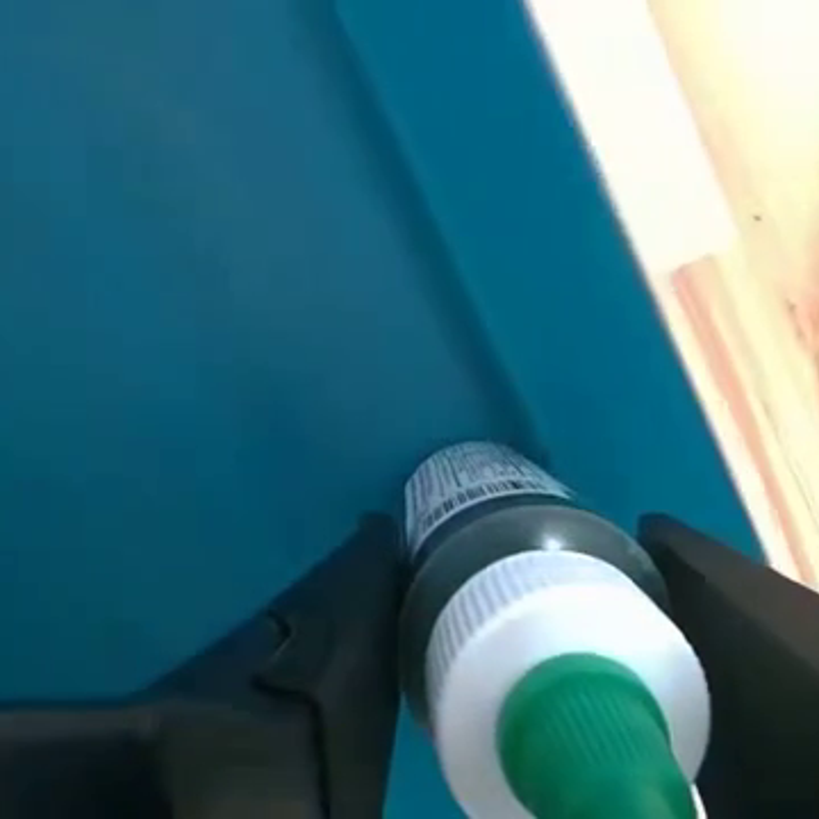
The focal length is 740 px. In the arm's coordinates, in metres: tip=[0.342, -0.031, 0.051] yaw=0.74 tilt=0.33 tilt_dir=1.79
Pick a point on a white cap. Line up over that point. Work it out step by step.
White cap: pixel (492, 644)
Spot straight below the gripper: (524, 539)
Gap right in the image ≈ -0.013 m
Gap up in the image ≈ -0.001 m
Image right, in the arm's axes = (cos(yaw), sin(yaw)) = (cos(0.74), sin(0.74)) = (0.738, 0.674)
Image up, in the arm's axes = (-sin(yaw), cos(yaw)) = (-0.674, 0.738)
Move = gap right × image right + gap up × image up = -0.013 × (0.738, 0.674) + (-0.001) × (-0.674, 0.738) = (-0.009, -0.010) m
New position = tip + move = (0.342, -0.031) + (-0.009, -0.010) = (0.333, -0.041) m
Length of the move = √((-0.009)² + (-0.010)²) = 0.013 m
Lined up already (within 0.02 m)? 0.013 < 0.02, so yes
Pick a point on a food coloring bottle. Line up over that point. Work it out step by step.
Food coloring bottle: pixel (497, 513)
Spot straight below the gripper: (524, 539)
Gap right in the image ≈ -0.008 m
Gap up in the image ≈ 0.009 m
Image right, in the arm's axes = (cos(yaw), sin(yaw)) = (cos(0.74), sin(0.74)) = (0.738, 0.674)
Image up, in the arm's axes = (-sin(yaw), cos(yaw)) = (-0.674, 0.738)
Move = gap right × image right + gap up × image up = -0.008 × (0.738, 0.674) + 0.009 × (-0.674, 0.738) = (-0.012, 0.001) m
New position = tip + move = (0.342, -0.031) + (-0.012, 0.001) = (0.330, -0.030) m
Length of the move = √((-0.012)² + 0.001²) = 0.012 m
Lined up already (within 0.02 m)? 0.012 < 0.02, so yes
